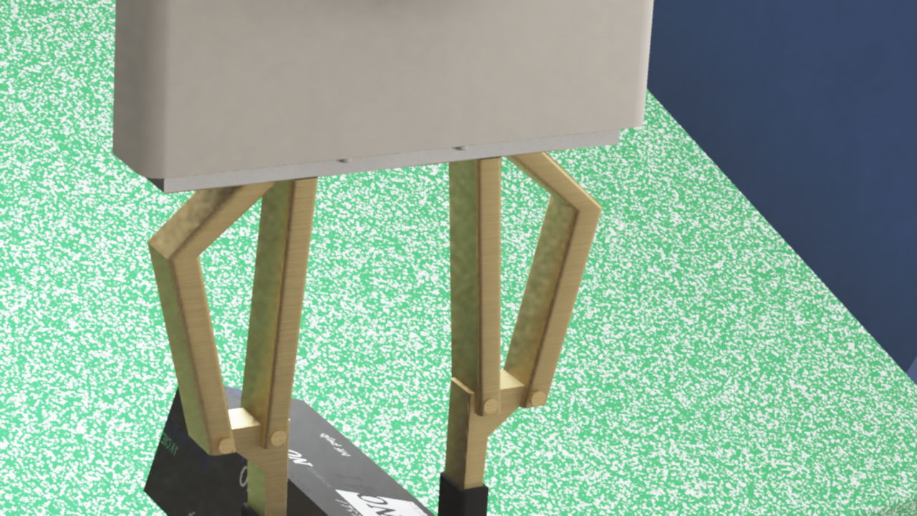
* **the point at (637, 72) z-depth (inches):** 33.7
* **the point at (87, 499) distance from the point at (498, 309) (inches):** 16.8
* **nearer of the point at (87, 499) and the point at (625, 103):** point at (625, 103)
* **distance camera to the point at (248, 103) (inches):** 31.7
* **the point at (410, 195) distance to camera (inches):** 57.9
